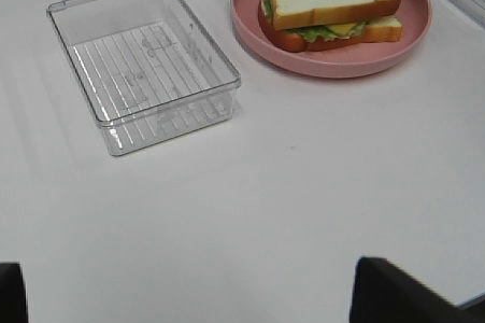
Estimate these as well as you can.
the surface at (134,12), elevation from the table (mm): 18
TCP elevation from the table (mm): 243
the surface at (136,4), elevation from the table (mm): 27
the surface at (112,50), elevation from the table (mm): 0
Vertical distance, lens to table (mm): 356
